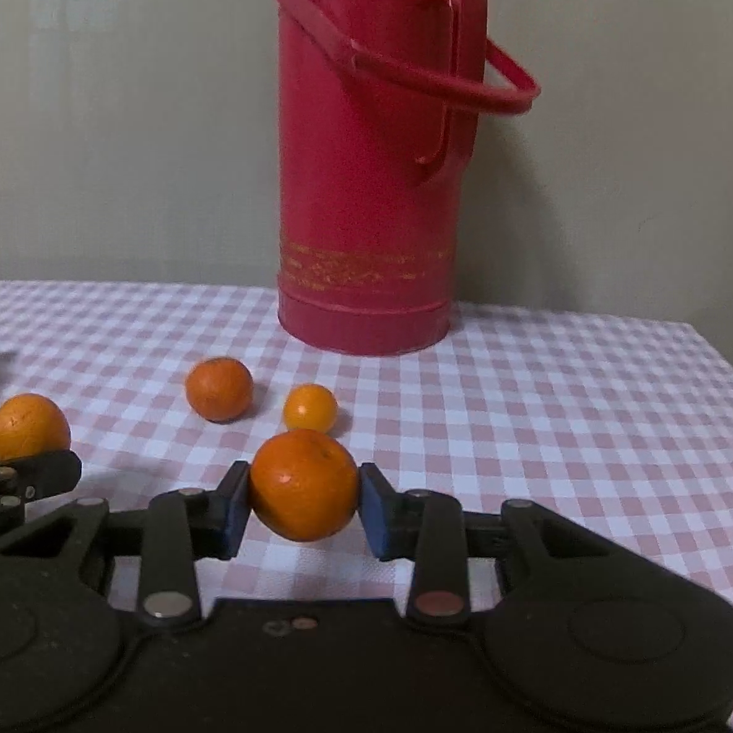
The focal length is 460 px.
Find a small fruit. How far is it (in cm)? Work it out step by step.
Position in the image: (304, 478)
Endpoints: (250, 485), (358, 485)
Apparent size = 358 - 250 = 108 px
Physical size ≈ 3.0 cm
Depth = focal length · physical size / apparent size = 460 · 3.0 / 108 = 12.8 cm
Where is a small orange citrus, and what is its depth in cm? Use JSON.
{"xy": [29, 425], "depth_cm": 16.9}
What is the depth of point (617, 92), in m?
0.331
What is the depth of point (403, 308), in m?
0.341
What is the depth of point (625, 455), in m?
0.244
